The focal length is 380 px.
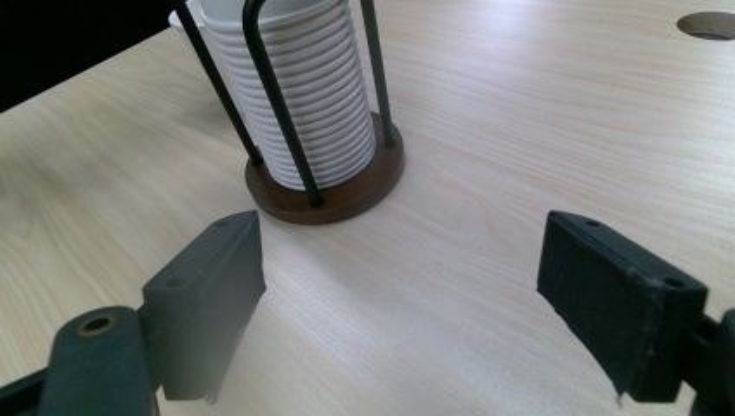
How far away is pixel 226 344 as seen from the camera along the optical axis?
0.077m

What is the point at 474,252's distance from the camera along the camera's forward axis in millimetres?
196

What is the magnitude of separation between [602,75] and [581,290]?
26.0 cm

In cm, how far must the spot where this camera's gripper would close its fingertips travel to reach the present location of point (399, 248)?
9.5

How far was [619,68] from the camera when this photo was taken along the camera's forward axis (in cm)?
28.0

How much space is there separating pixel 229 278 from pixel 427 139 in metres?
0.206

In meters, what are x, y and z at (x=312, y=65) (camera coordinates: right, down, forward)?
(-0.025, -0.067, 0.176)

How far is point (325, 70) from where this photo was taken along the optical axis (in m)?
0.180

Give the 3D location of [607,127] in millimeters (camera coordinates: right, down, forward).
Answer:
(155, -52, 242)

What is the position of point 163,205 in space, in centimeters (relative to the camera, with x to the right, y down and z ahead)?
(-14.1, -0.1, 26.1)

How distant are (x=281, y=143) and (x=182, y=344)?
0.149m

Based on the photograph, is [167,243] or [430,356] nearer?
[430,356]

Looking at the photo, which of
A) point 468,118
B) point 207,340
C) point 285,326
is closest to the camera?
point 207,340

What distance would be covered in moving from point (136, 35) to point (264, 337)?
0.713 m

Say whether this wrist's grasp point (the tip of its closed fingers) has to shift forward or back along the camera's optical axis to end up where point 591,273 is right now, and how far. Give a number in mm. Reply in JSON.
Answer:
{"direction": "back", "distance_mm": 33}

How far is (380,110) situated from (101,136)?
272 millimetres

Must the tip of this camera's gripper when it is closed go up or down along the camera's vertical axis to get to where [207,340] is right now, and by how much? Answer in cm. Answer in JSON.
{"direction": "down", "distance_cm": 1.8}

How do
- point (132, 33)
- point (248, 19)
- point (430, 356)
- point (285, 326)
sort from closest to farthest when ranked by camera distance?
point (248, 19) → point (430, 356) → point (285, 326) → point (132, 33)

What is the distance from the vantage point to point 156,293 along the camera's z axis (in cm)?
6.4

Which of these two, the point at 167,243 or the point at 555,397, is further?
the point at 167,243

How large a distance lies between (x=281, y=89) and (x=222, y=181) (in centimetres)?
11.4

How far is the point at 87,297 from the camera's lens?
21.8 centimetres

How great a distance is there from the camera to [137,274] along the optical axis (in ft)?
0.732

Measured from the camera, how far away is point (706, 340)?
6.4 centimetres

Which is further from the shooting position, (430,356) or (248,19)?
(430,356)

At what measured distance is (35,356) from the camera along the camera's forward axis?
0.647 ft

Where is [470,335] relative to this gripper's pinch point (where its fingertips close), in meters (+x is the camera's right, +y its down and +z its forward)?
(0.038, 0.051, 0.056)
